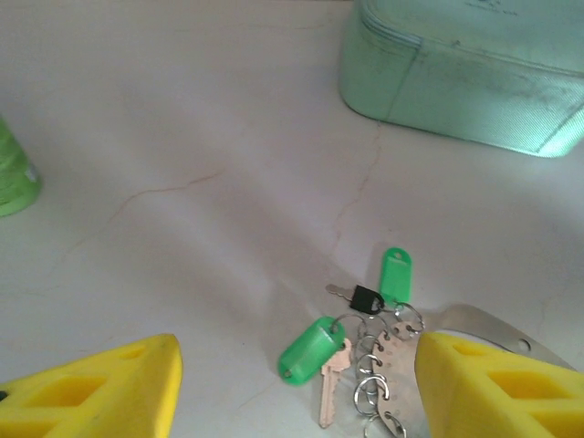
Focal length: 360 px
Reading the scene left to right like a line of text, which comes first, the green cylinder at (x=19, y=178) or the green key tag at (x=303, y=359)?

the green cylinder

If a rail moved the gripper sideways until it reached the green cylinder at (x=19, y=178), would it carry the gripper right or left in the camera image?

left

